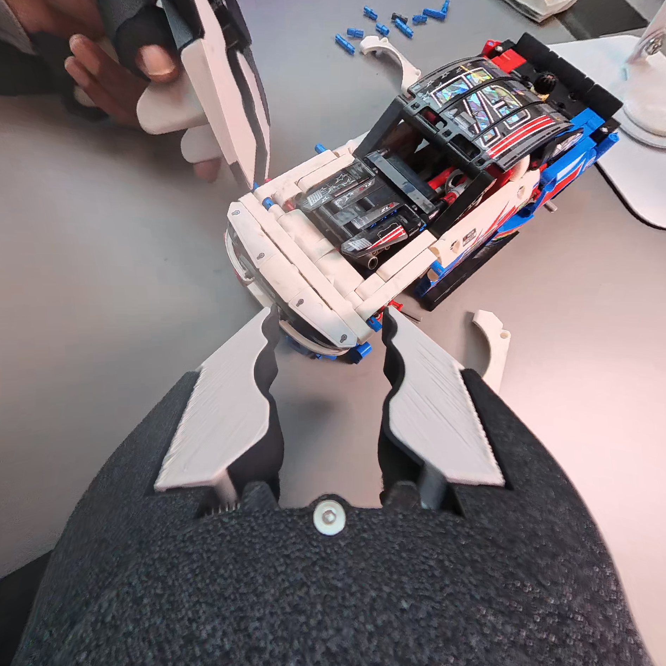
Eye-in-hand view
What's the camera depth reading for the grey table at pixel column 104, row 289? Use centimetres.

18

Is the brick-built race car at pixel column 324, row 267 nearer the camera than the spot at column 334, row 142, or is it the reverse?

brick-built race car at pixel column 324, row 267

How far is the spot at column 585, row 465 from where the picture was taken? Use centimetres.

17

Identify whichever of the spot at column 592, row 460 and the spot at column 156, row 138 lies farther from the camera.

spot at column 156, row 138

